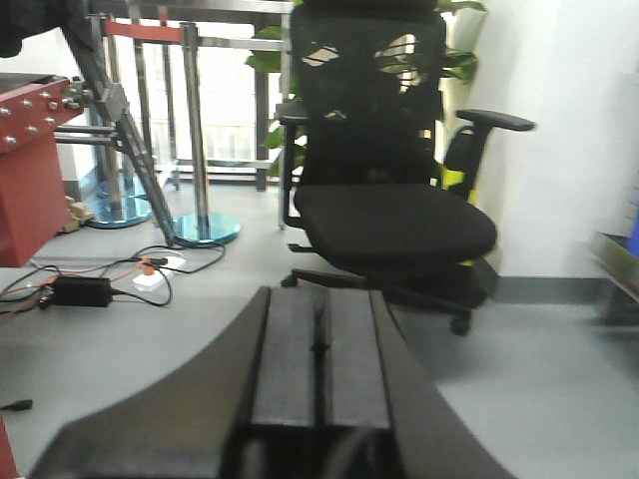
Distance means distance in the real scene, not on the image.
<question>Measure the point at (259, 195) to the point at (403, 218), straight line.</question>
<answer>About 1.40 meters.</answer>
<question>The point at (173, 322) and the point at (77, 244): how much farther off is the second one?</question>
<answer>About 0.45 meters.</answer>
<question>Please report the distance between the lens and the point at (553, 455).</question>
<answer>About 1.15 meters.</answer>
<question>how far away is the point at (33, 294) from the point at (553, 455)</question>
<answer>About 1.60 meters.</answer>
